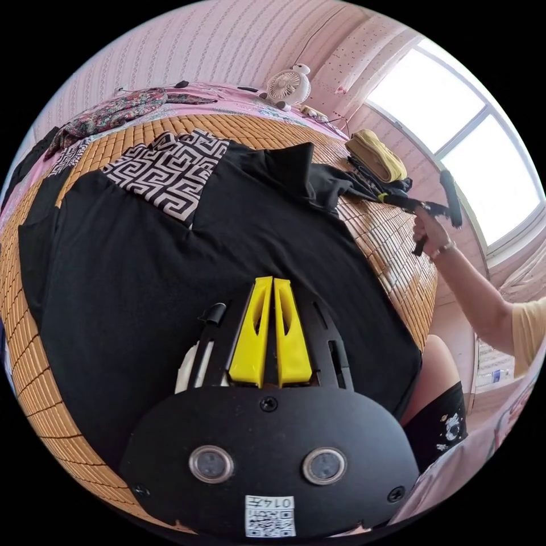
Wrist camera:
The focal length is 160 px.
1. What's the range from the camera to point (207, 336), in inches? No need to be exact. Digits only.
3
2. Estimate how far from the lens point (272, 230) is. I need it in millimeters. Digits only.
181
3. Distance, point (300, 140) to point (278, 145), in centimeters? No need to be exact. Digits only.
13
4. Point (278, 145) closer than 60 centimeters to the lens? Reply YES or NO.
YES.
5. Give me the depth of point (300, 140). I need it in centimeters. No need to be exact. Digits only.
36
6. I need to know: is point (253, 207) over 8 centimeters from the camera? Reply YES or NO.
YES.
